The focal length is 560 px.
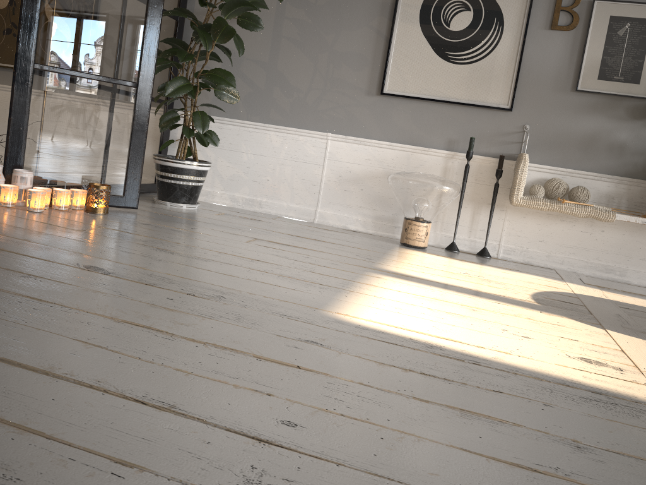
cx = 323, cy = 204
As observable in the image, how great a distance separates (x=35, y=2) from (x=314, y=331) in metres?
2.18

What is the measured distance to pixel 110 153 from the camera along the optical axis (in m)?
2.90

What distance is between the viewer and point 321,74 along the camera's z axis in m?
3.68

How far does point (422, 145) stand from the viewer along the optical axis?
3.52 m

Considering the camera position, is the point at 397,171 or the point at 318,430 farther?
the point at 397,171

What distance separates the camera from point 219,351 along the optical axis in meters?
1.23

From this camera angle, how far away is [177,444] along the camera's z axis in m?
0.84

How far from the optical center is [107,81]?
2.83 meters

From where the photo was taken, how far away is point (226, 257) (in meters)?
2.19

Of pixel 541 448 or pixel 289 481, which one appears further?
pixel 541 448

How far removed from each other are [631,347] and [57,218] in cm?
229

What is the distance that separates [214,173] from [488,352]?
2743 mm

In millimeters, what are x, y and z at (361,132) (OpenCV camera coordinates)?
(252, -467, 3623)

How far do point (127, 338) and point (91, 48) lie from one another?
2.03 m

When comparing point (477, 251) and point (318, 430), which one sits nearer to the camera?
point (318, 430)

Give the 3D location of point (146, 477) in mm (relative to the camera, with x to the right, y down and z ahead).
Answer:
(-238, 367, 750)

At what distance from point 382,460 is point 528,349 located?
0.87 meters

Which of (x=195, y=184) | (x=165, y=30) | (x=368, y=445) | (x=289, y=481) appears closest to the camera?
(x=289, y=481)

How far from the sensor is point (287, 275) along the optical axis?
2067 millimetres

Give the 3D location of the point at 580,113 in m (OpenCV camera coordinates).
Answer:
(1.51, -0.53, 3.27)

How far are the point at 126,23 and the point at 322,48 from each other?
1.30 m

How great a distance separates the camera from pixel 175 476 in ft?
2.50

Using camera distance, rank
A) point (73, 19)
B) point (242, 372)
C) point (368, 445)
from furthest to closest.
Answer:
point (73, 19) → point (242, 372) → point (368, 445)
